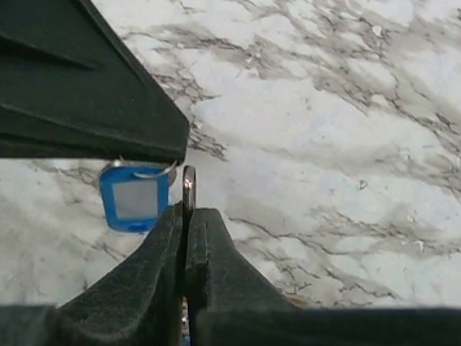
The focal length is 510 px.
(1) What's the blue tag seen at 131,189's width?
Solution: 21 millimetres
